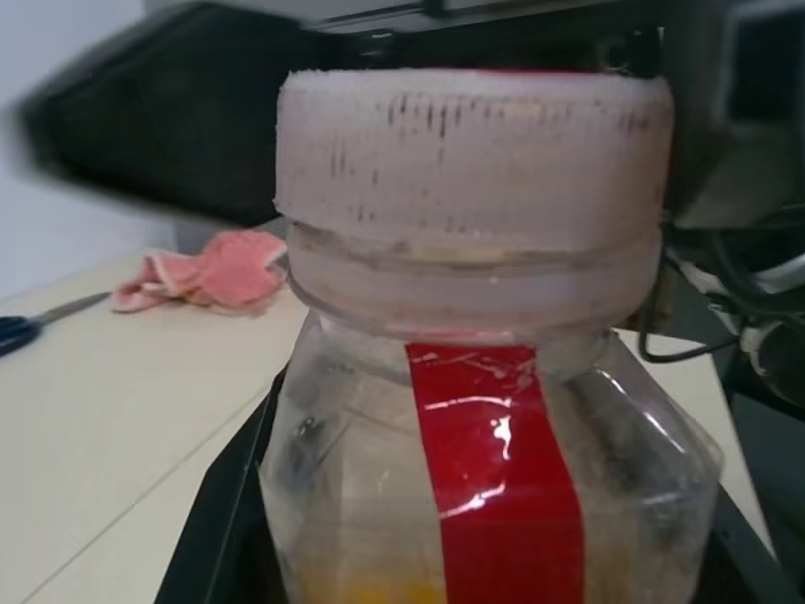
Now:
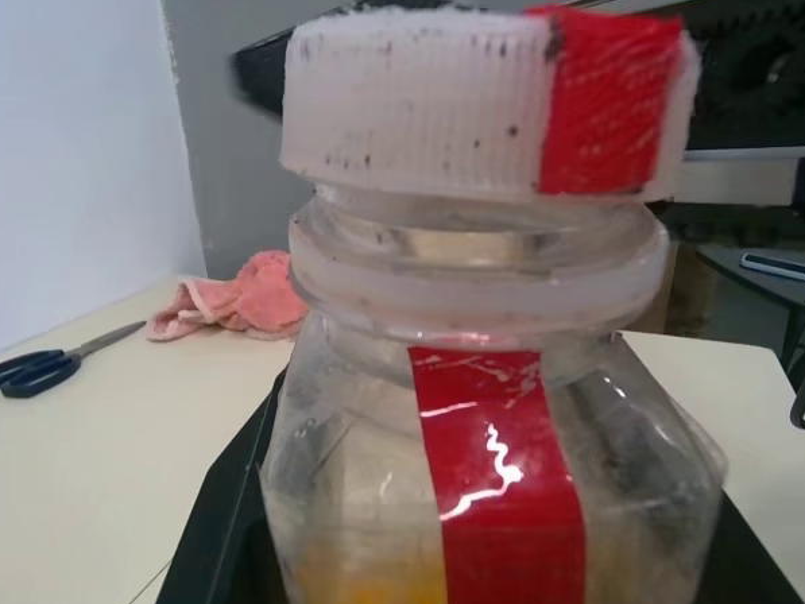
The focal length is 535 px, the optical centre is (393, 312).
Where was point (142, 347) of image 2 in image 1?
[105, 317]
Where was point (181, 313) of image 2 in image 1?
[145, 285]
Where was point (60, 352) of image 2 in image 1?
[20, 318]
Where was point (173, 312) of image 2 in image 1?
[137, 284]
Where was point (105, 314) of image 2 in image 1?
[69, 283]
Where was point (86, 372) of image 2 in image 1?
[48, 339]
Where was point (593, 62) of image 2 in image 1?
moved
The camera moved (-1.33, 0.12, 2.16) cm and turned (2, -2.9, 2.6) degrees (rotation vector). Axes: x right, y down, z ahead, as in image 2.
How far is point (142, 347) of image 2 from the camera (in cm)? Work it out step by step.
In image 1: (105, 317)
Lens distortion: small
Corrected for the turn = (105, 317) rotated by (-2, 2.9, -2.6) degrees = (140, 347)
Shift in x = 140 - 142 = -2 px, too small to triangulate
Depth ≈ 59.6 cm
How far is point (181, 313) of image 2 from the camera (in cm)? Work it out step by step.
In image 1: (145, 285)
Lens distortion: small
Corrected for the turn = (145, 285) rotated by (-2, 2.9, -2.6) degrees = (177, 314)
Shift in x = 177 - 181 = -4 px, too small to triangulate
Depth ≈ 61.8 cm
